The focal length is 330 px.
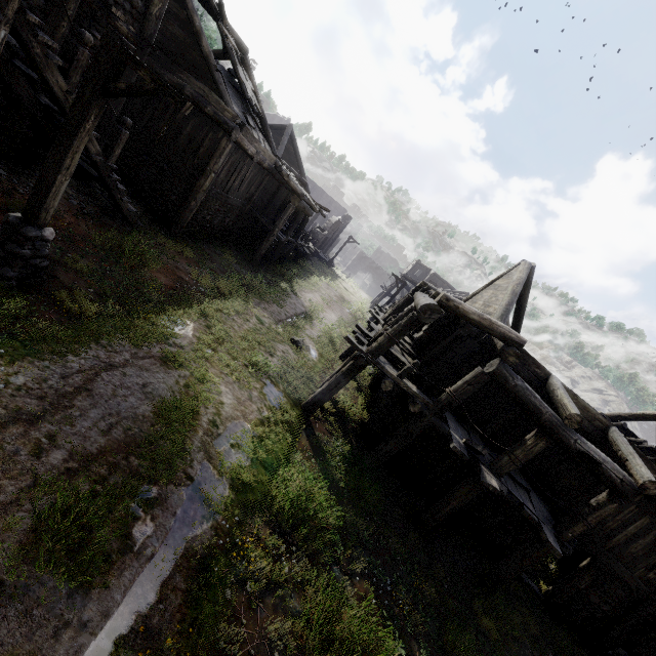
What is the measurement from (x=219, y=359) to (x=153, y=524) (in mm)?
4787

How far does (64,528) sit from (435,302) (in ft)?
27.2

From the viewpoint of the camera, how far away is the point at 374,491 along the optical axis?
8719mm

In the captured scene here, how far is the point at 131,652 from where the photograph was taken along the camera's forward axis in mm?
3348

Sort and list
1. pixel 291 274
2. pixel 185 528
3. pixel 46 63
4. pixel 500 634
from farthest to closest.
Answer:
pixel 291 274 > pixel 500 634 > pixel 46 63 > pixel 185 528

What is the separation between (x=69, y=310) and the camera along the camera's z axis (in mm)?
6723

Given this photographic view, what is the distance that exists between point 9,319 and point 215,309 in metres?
5.88

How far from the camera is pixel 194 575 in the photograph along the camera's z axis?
4.33 metres

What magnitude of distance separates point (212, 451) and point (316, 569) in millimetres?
2743

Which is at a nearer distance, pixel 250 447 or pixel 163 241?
pixel 250 447

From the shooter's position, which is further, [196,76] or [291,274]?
[291,274]

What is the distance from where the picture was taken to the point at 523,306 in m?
15.3

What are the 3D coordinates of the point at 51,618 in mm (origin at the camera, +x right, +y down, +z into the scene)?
(-2637, 2774, 3131)

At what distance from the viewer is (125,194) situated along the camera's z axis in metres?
13.1

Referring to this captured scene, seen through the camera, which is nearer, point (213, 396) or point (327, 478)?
point (213, 396)

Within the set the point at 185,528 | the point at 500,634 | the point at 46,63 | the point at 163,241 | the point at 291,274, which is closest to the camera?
the point at 185,528

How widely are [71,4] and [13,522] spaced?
36.9 feet

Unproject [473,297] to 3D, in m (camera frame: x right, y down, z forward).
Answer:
(7.83, -1.63, 17.70)

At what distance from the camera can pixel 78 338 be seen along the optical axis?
20.4 feet

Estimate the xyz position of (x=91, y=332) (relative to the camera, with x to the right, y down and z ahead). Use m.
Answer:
(-4.71, 0.09, 6.54)

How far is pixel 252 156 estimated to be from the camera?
15516mm

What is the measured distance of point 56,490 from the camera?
158 inches

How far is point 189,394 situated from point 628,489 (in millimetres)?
10851
